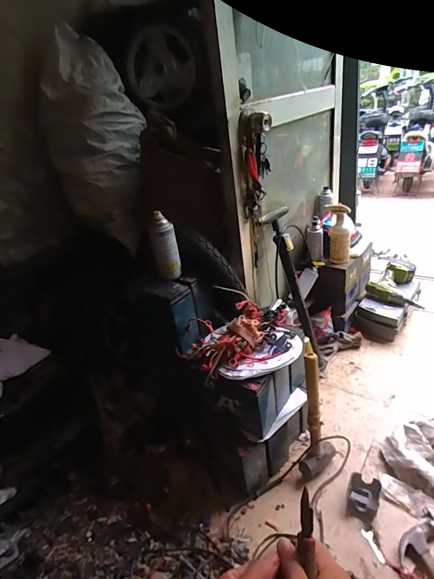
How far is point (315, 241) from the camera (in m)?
1.290
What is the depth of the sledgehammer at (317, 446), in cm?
84.9
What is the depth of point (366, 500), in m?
0.816
